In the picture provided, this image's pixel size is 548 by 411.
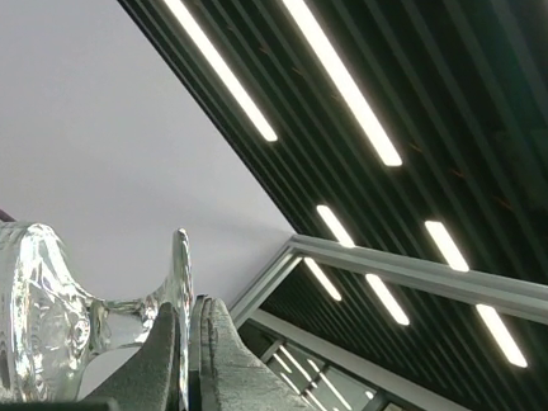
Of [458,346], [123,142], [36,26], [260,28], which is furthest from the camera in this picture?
[458,346]

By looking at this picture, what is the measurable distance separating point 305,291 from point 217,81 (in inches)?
78.97

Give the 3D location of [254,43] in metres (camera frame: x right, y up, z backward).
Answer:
(-0.104, 0.775, -2.697)

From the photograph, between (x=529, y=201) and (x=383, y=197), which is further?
(x=383, y=197)

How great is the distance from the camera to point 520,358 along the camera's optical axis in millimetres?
3063

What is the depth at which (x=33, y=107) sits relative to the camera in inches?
30.21

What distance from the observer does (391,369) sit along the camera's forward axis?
4274 millimetres

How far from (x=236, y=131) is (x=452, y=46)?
1484 mm

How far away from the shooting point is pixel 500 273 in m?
2.70

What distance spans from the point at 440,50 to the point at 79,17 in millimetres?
1494

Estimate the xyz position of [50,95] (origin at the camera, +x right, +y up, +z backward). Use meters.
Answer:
(-0.330, 0.163, -0.779)

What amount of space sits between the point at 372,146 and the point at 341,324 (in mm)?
2046

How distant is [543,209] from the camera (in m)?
2.27

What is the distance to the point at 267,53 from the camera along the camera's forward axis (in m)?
2.69

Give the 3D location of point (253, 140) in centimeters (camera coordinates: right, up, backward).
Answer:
(-13.4, 38.3, -328.7)

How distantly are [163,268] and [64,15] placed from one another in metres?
0.42

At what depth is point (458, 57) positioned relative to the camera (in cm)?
205.0

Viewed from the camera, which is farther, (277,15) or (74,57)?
(277,15)

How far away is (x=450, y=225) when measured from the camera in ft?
8.83

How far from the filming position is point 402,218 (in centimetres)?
290.3

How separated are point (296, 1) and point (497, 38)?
2.537 ft

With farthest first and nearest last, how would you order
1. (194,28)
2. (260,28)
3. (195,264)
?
(194,28) → (260,28) → (195,264)

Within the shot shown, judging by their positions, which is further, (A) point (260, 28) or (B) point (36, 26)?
(A) point (260, 28)
